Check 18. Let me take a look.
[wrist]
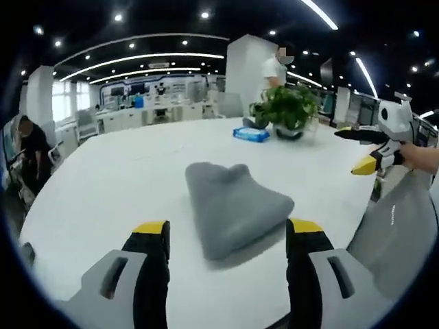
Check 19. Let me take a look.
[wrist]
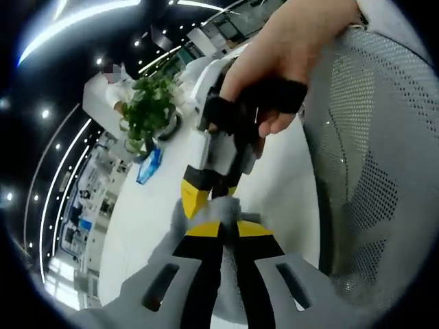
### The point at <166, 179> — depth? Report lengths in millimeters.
453mm

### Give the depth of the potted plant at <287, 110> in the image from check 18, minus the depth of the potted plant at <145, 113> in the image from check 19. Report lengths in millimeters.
111mm

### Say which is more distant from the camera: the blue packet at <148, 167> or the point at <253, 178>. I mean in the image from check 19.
The blue packet at <148, 167>

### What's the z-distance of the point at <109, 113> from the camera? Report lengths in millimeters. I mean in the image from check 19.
2655mm

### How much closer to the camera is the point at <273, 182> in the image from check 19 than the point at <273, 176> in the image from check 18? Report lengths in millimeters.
183mm

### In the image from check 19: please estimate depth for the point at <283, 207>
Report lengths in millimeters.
183mm

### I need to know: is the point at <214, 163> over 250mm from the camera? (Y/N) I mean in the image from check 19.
N

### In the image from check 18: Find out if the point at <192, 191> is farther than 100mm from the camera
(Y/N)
Y

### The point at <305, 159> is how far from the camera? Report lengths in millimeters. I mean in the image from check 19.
199mm

